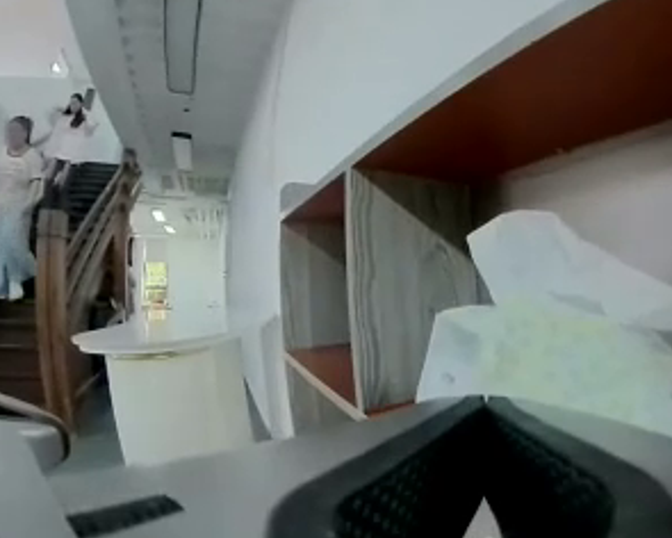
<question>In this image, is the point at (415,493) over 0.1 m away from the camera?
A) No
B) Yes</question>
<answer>A</answer>
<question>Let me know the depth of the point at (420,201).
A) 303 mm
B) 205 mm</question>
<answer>A</answer>
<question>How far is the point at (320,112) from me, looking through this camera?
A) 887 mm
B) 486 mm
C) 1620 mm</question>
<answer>A</answer>
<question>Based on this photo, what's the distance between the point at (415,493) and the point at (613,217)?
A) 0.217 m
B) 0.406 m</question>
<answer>A</answer>
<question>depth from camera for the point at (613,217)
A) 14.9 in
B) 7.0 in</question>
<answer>B</answer>
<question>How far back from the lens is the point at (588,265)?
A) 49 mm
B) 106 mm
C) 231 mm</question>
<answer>B</answer>
